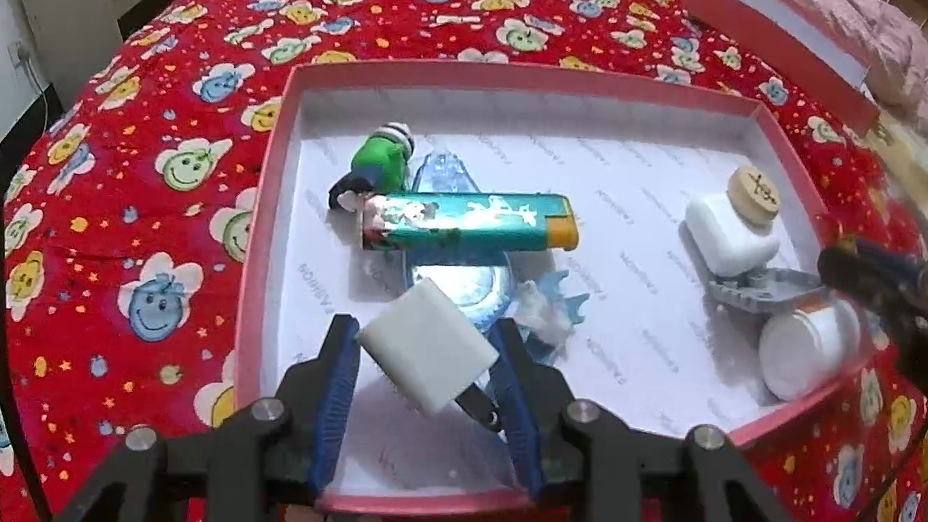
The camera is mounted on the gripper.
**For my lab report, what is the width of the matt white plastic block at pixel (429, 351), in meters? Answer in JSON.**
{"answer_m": 0.028}

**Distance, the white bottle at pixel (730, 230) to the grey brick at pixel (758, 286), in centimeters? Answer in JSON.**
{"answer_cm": 2.9}

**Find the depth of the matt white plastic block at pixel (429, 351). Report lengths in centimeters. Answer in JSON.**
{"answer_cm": 10.0}

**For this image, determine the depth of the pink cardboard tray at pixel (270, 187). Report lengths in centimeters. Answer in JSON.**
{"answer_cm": 15.2}

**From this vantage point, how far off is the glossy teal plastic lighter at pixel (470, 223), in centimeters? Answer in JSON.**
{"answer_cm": 14.8}

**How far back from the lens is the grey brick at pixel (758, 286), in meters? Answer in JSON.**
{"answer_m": 0.145}

